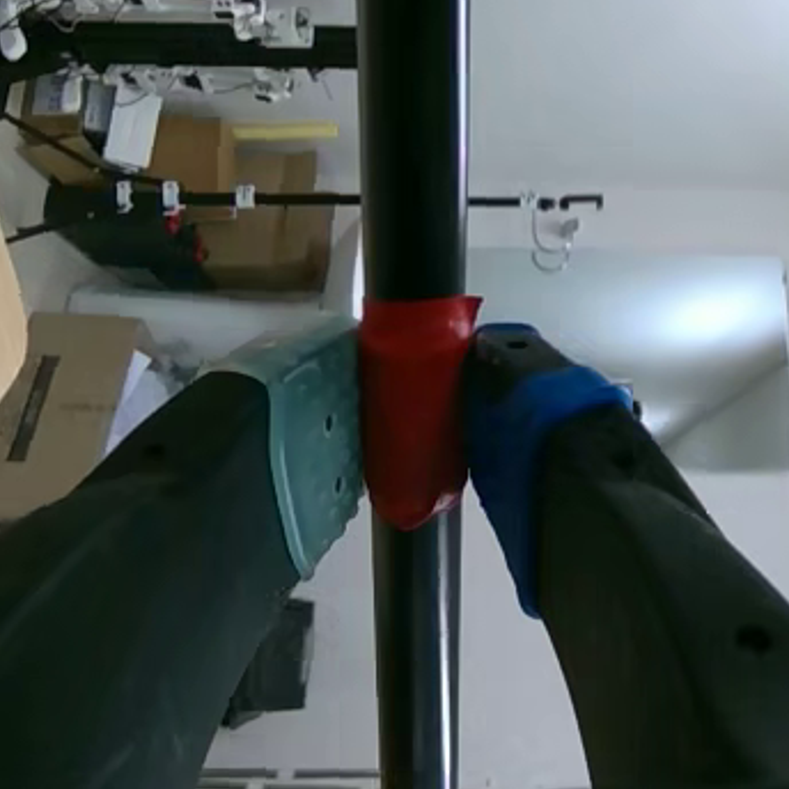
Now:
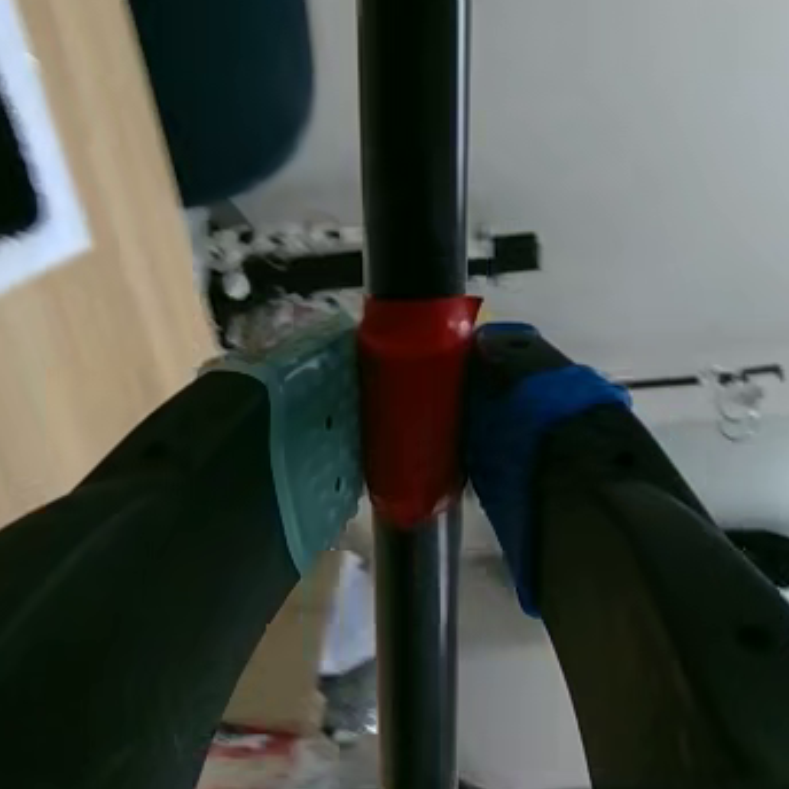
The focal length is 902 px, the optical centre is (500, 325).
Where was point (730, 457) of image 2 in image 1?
[541, 288]
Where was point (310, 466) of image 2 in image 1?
on the gripper
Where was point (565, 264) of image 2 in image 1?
hidden
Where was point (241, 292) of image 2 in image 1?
[18, 53]
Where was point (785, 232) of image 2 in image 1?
[621, 62]
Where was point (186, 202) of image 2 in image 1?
out of view
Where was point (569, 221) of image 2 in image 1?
hidden
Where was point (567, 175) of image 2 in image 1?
out of view
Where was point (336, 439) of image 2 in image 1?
on the gripper
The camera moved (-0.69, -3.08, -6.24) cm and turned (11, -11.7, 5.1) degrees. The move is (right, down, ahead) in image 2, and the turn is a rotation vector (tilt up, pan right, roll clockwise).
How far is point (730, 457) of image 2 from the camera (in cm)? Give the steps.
Match in image 1: (541, 288)
Lens distortion: small
With the camera's turn undone = (541, 288) rotated by (-11, 11.7, -5.1) degrees = (736, 452)
Shift in x = 736 - 730 = 6 px, too small to triangulate
Estimated depth ≈ 264.7 cm
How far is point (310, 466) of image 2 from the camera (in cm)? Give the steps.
Match in image 1: it moves with the camera, so can't triangulate
Estimated depth ≈ 10.7 cm
